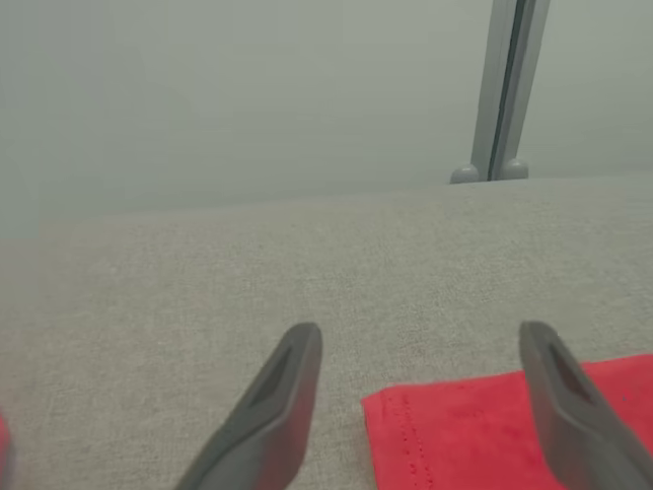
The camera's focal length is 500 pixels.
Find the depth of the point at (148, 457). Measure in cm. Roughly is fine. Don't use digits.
Nineteen centimetres.

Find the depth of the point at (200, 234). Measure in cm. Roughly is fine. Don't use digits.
Thirty-three centimetres.

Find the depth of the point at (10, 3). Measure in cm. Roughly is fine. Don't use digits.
Fifty-three centimetres.

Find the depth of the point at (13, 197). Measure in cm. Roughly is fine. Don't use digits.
Sixty-five centimetres.

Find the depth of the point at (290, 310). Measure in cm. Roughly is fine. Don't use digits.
Twenty-five centimetres.

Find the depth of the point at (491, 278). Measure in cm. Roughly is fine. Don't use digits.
Twenty-six centimetres.

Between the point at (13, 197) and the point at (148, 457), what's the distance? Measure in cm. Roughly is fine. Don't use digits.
Fifty-seven centimetres.

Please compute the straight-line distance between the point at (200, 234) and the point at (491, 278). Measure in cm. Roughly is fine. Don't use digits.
Eighteen centimetres.

